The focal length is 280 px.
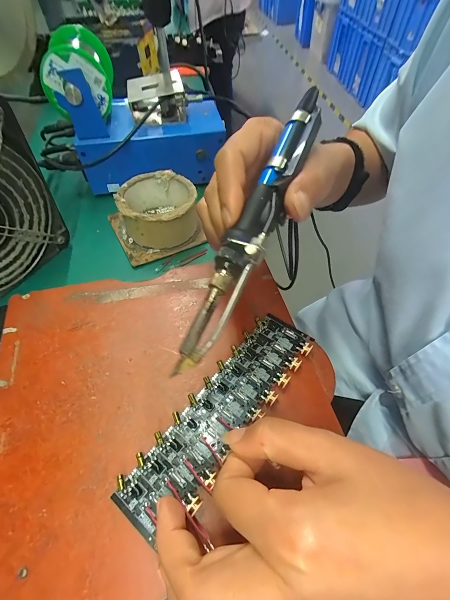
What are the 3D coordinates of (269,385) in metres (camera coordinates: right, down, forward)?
(0.031, 0.061, 0.195)

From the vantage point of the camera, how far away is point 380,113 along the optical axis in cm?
33.0

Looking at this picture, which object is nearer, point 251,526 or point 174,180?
point 251,526

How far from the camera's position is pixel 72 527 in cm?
14.4

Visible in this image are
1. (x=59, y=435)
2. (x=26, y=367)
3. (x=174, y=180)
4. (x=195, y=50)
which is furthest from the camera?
(x=195, y=50)

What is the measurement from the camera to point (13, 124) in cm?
23.0

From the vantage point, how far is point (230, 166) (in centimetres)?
17.7

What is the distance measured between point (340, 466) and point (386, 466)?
0.02 meters

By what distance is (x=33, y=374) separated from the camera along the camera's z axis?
19.5 cm

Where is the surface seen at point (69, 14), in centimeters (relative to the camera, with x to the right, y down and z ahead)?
(-28.1, -50.7, 53.3)

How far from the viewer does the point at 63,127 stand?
1.259 feet

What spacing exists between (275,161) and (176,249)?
168mm

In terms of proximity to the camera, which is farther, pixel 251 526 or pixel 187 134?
pixel 187 134

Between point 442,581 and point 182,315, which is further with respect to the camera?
point 182,315

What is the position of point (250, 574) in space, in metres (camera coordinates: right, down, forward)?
(0.010, 0.112, 0.107)

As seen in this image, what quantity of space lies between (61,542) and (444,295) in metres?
0.28

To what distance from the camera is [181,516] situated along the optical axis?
5.31 inches

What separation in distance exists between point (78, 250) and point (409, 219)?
0.33 metres

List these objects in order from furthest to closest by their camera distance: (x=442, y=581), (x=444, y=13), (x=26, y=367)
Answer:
1. (x=444, y=13)
2. (x=26, y=367)
3. (x=442, y=581)

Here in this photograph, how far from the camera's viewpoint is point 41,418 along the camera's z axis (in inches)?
6.97

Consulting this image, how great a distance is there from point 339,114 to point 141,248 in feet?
7.69

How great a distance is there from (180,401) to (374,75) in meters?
2.49

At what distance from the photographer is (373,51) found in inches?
76.77
